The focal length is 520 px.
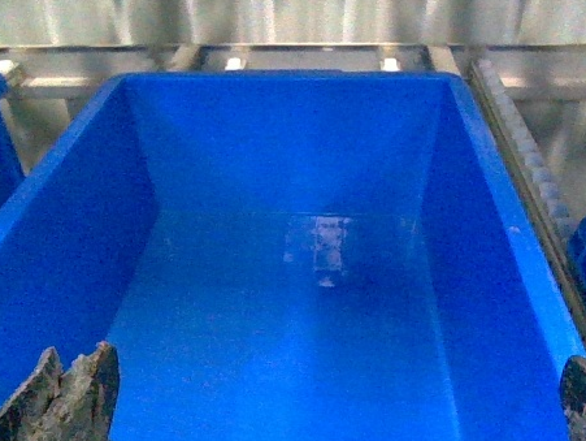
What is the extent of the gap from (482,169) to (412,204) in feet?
0.711

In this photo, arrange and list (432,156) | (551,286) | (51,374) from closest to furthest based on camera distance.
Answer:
(51,374) → (551,286) → (432,156)

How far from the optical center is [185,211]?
0.653 meters

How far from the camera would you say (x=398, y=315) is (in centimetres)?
51.4

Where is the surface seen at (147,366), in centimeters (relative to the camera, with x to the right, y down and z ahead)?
(-13.3, 13.3, 46.7)

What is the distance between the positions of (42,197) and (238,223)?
11.07 inches

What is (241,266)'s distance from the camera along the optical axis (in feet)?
1.896

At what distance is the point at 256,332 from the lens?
19.59 inches

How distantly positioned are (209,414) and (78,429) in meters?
0.365

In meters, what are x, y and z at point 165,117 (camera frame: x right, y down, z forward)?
(-0.143, -0.115, 0.589)

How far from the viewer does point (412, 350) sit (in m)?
0.476

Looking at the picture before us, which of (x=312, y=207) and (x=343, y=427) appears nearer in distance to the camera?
(x=343, y=427)

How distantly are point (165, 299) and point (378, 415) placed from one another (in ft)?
0.813

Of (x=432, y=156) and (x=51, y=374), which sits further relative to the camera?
(x=432, y=156)

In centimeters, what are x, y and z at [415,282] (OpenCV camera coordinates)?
(13.1, 6.7, 55.1)

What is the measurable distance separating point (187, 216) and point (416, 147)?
0.292 metres

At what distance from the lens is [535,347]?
277mm

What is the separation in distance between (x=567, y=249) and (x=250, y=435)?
0.360 meters

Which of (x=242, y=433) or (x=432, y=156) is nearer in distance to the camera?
(x=242, y=433)

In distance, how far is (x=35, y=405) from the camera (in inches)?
3.11

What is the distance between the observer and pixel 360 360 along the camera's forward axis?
1.533 feet

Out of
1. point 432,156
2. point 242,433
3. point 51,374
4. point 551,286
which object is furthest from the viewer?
point 432,156

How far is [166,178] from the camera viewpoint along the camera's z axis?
2.055 ft
